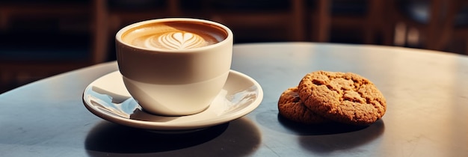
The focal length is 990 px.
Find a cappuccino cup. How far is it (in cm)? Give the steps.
Position in the image: (175, 63)
Endpoints: (118, 66), (230, 61)
Size in the image = sqrt((230 - 118)^2 + (66 - 61)^2) = 112 px
Real size: about 9.1 cm
Distance from the camera = focal length * real size / size in the image = 990 * 9.1 / 112 = 80.4 cm
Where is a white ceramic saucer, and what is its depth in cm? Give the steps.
Position in the image: (132, 114)
Endpoints: (84, 105), (259, 103)
Size in the image = sqrt((259 - 84)^2 + (105 - 103)^2) = 175 px
Real size: about 14.8 cm
Distance from the camera = focal length * real size / size in the image = 990 * 14.8 / 175 = 83.7 cm
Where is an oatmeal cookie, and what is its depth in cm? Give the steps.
Position in the image: (342, 97)
Endpoints: (298, 85), (386, 109)
Size in the image = sqrt((386 - 298)^2 + (109 - 85)^2) = 91 px
Real size: about 7.5 cm
Distance from the camera = focal length * real size / size in the image = 990 * 7.5 / 91 = 81.6 cm
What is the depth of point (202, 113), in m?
0.833
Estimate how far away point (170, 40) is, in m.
0.822
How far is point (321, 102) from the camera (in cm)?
80.6
